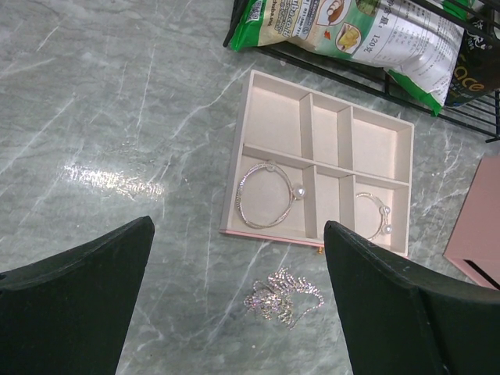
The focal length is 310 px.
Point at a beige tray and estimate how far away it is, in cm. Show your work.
Location: (273, 117)
Endpoints: (311, 245), (339, 98)
Span in pixels = sqrt((339 - 311)^2 + (245 - 98)^2) = 150 px
Physical span ≈ 16.9 cm
Distance from the camera = focal length * physical span / span in pixels = 310 * 16.9 / 150 = 34.9 cm
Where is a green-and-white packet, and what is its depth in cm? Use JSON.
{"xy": [351, 31], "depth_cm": 28.3}
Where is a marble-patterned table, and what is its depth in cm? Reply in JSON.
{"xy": [117, 117], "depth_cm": 28.9}
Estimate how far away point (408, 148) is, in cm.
37.6
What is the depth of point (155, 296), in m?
0.28
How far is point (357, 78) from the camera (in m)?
0.39
